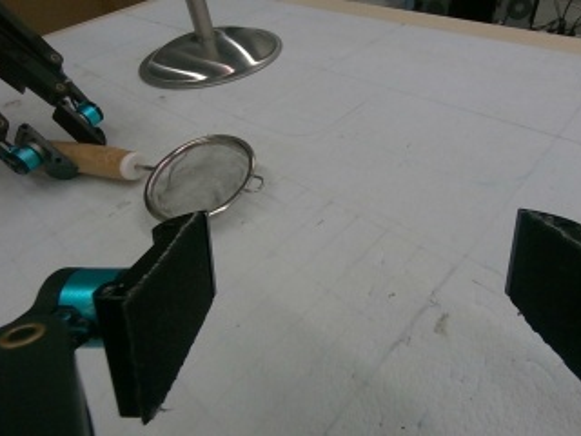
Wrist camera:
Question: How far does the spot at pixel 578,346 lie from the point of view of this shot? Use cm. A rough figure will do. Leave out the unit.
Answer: 7

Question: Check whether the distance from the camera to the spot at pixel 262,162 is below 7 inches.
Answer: no

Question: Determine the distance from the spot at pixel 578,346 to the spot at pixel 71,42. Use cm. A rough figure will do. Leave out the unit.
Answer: 61

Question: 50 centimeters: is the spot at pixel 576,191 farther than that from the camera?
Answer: no

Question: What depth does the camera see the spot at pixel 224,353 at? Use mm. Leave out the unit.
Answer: 168

